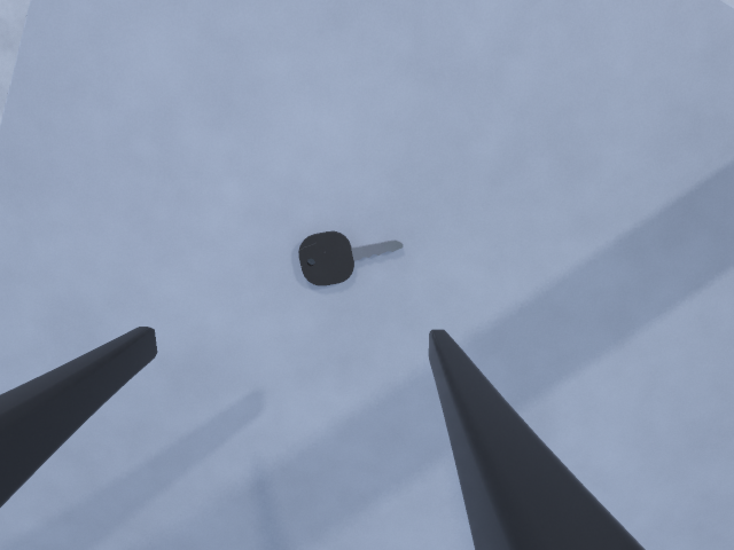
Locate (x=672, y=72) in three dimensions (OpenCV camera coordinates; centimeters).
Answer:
(14.0, -9.3, 20.2)

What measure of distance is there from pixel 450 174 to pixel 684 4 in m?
0.123

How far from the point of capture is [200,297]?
0.233 metres

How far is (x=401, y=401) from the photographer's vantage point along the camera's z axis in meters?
0.249

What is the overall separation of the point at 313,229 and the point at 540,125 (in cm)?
12.0

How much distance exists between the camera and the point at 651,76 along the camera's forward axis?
7.98 inches

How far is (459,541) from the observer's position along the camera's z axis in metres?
0.275

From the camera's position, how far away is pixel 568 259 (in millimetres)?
226

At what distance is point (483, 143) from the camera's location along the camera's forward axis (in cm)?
21.1

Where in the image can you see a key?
(336, 257)

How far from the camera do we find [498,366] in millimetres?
243

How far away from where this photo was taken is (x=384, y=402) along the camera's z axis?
249 millimetres

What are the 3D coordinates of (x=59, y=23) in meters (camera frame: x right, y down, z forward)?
(-0.138, -0.113, 0.198)

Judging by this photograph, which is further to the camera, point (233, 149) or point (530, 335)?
point (530, 335)

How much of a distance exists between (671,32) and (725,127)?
52mm

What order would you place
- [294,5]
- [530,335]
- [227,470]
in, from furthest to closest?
[227,470] > [530,335] > [294,5]

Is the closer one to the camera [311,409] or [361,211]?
[361,211]

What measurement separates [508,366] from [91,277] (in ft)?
0.745
